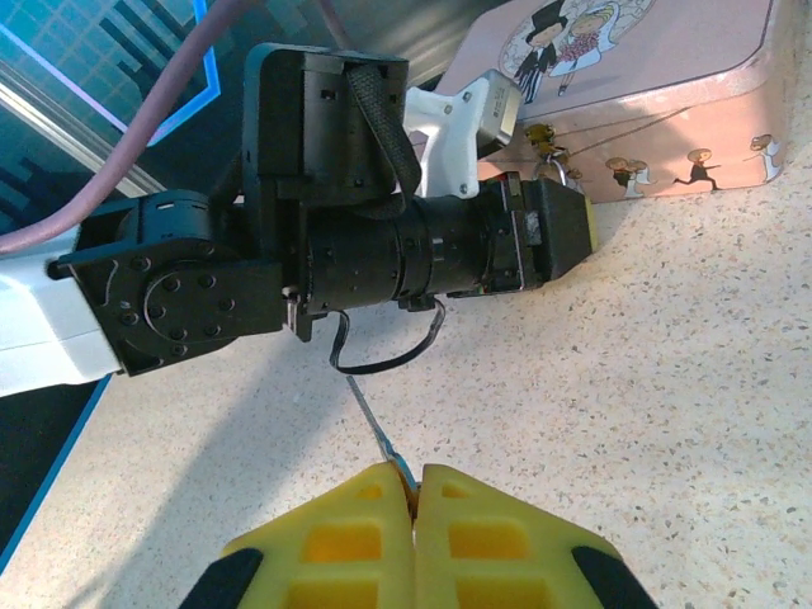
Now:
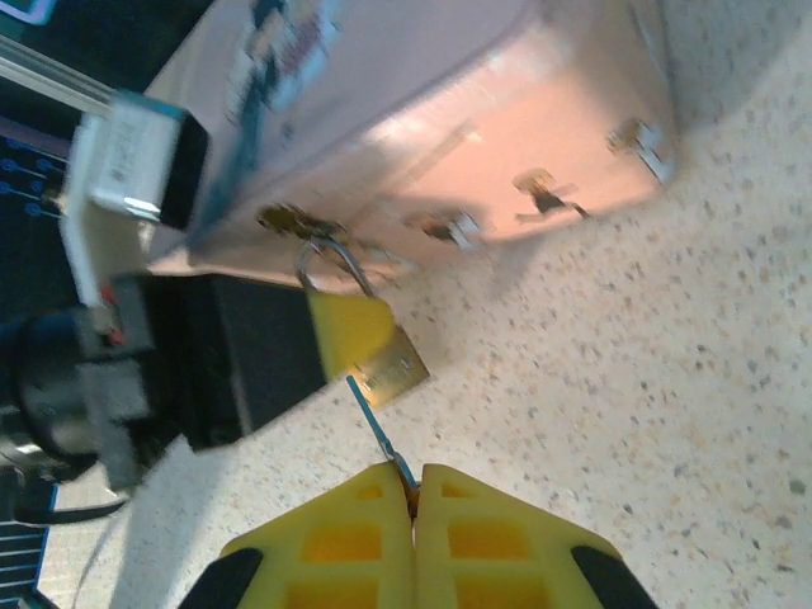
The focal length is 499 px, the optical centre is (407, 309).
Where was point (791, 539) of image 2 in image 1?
out of view
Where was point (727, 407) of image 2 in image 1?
[651, 550]
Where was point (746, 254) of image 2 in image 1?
[669, 451]
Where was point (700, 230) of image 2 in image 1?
[644, 430]
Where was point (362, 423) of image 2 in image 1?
hidden
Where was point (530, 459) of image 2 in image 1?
hidden
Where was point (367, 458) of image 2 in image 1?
hidden
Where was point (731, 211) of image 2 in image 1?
[662, 422]
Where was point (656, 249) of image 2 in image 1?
[615, 436]
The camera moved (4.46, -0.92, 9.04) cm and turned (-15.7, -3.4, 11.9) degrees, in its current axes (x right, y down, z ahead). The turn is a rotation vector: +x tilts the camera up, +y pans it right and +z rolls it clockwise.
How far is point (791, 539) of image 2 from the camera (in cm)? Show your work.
Same point in image 1: out of view, so can't triangulate
Depth ≈ 13.1 cm
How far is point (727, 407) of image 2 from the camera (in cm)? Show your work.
Same point in image 1: (651, 550)
Lens distortion: small
Without the rotation = (651, 550) rotated by (15.7, 3.4, -11.9) degrees = (698, 349)
Disparity in y = 349 - 407 = -58 px
Pixels from centre = 349 - 309 = 40 px
Depth = (focal length * move down - pixels from centre * move ahead) / disparity = (499 * (-0.92) - 40 * 9.04) / (-58) = (-459.08 - 361.6) / (-58) = -820.68 / (-58) = 14.1 cm
